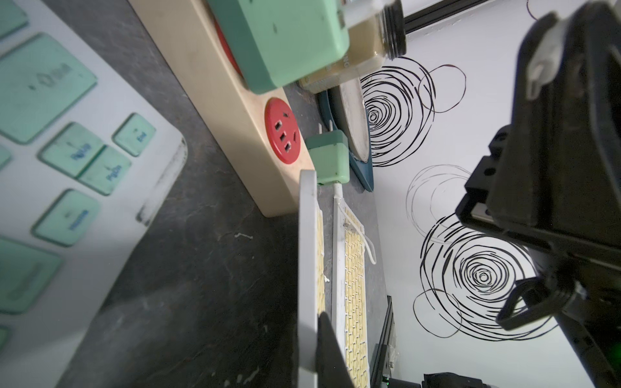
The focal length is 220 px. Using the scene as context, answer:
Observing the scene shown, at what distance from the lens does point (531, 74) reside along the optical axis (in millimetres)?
80

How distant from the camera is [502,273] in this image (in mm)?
541

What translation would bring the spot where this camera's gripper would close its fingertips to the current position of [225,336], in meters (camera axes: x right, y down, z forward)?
(-0.042, 0.016, 0.014)

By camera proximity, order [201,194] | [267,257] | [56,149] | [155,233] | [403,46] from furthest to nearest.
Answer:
[403,46] > [267,257] > [201,194] > [155,233] > [56,149]

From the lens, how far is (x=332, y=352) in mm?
69

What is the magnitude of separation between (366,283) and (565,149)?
352mm

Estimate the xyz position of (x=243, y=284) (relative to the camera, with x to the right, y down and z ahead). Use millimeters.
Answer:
(-37, 47, 124)

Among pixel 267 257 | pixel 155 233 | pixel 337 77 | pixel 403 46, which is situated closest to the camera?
pixel 155 233

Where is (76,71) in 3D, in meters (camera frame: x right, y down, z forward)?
(-0.072, -0.036, 0.068)

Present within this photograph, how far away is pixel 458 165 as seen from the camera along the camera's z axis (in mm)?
584

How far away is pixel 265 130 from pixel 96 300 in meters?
0.090

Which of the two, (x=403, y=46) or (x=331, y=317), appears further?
(x=331, y=317)

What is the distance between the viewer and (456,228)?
583 mm

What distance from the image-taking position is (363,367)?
11.69 inches

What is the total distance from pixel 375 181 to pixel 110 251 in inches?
26.12

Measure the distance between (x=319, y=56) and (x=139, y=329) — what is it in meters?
0.115

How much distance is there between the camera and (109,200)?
0.071 m

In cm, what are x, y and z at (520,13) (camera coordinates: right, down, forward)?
(52.5, -42.5, 53.8)

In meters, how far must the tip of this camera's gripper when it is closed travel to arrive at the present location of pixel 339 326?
0.164

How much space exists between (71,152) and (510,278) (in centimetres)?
76.5

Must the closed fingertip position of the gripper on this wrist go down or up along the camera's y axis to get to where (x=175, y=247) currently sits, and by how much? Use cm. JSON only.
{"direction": "up", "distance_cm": 3.0}

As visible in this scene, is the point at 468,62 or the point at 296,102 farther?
the point at 468,62

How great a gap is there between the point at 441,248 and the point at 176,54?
68.3cm

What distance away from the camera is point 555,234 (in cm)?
9.8

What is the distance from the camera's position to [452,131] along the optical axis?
591mm

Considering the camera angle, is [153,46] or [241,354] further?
[241,354]

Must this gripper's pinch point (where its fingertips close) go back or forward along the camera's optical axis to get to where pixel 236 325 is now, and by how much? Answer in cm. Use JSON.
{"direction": "forward", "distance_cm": 2.1}
